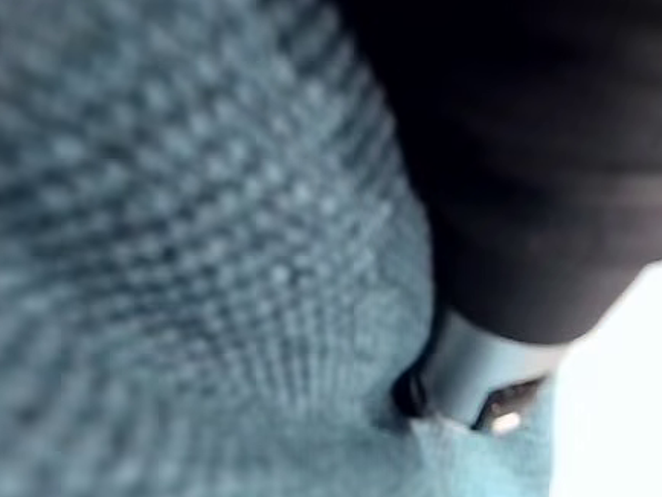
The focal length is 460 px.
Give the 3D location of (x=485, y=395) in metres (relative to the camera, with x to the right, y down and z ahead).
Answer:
(0.027, 0.026, 0.079)

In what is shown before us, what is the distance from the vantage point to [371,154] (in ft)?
0.183

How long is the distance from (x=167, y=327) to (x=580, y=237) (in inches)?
2.03

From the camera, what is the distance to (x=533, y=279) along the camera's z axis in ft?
0.207

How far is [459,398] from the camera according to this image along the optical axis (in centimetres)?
7.9

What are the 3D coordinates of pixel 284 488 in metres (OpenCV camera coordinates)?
(-0.005, 0.026, 0.050)

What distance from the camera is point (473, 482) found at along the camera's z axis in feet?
0.256

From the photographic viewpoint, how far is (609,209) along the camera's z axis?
5.8cm

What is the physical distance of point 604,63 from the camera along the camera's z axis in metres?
0.048

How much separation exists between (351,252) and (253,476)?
26mm

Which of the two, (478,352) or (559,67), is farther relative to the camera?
(478,352)

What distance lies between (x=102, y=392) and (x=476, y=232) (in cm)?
4.6

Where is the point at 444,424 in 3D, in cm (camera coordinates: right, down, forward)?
(2.0, 3.1, 8.0)

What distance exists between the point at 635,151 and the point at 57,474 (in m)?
0.066

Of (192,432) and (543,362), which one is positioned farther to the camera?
(543,362)

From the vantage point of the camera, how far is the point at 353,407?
2.45 inches

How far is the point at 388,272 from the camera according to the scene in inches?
2.39

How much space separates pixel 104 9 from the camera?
0.039 metres

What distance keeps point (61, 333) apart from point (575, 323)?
0.067m

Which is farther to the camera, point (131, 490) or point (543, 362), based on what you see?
point (543, 362)

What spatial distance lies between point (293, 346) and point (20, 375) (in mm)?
25
